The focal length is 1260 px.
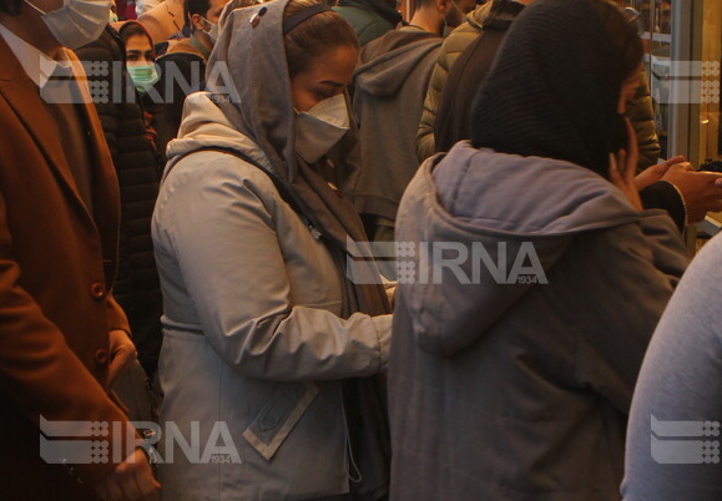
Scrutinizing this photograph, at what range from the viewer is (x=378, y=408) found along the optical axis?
2.93 meters

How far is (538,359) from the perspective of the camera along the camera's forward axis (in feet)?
7.15

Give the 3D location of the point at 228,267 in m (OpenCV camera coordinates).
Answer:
(-0.28, 0.04, 2.73)

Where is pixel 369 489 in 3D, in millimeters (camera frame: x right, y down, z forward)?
(21, 537, 2867)

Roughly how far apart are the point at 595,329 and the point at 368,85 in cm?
298

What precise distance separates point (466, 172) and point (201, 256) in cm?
78

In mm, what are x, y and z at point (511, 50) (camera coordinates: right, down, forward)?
(266, -353, 2195)

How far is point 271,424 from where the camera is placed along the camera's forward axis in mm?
2824

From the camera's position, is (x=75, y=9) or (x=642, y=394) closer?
(x=642, y=394)

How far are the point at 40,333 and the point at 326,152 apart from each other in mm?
796

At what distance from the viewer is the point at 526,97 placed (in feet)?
7.11

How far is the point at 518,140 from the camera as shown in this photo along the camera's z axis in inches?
85.3

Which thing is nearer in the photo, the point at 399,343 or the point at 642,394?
the point at 642,394

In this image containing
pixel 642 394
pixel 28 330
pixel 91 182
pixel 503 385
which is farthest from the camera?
pixel 91 182

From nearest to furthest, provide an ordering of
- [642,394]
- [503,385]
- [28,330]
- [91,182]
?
[642,394], [503,385], [28,330], [91,182]

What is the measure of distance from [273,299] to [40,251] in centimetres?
51

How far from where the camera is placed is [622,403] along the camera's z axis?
7.05 feet

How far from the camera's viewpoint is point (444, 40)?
4608mm

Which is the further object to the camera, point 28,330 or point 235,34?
point 235,34

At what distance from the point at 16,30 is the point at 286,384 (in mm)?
1003

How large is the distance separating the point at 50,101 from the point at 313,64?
61 cm

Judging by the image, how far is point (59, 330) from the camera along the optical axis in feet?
8.95

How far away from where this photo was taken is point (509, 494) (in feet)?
7.31
